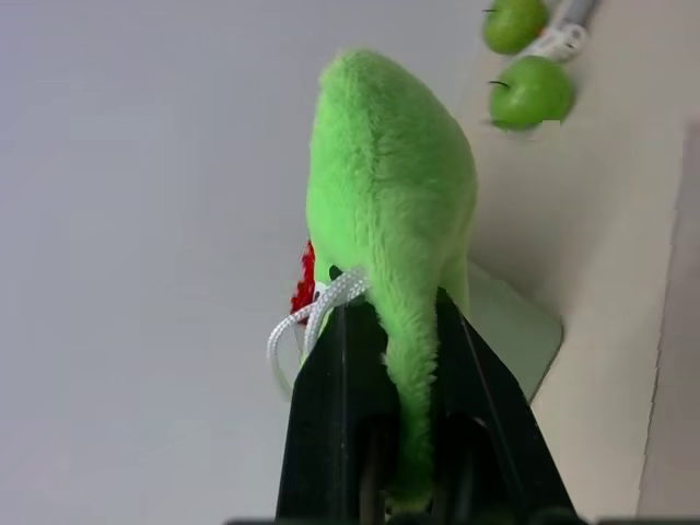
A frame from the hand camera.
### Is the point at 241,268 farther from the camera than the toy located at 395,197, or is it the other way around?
The point at 241,268, it's more distant.

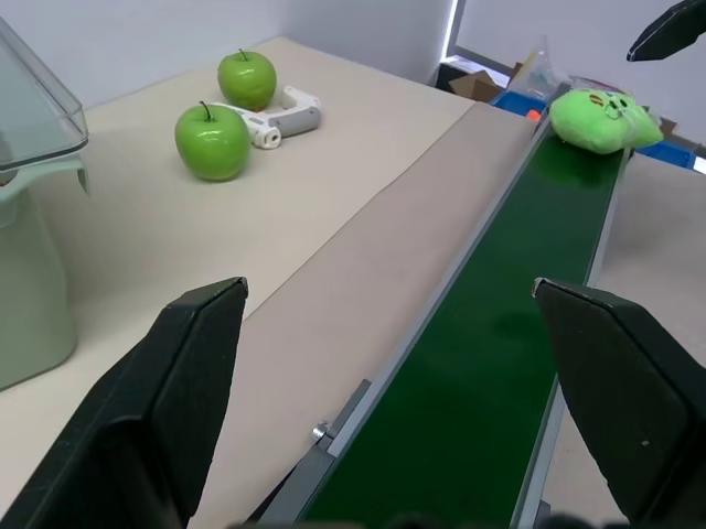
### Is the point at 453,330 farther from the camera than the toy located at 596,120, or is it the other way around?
The toy located at 596,120, it's more distant.

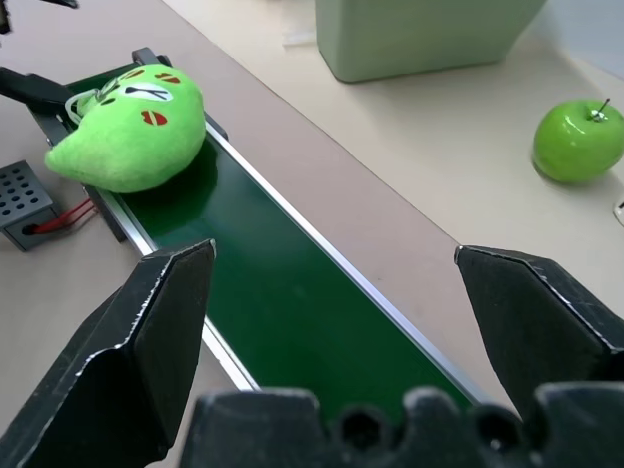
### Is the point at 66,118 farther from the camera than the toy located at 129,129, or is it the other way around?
The point at 66,118, it's more distant.

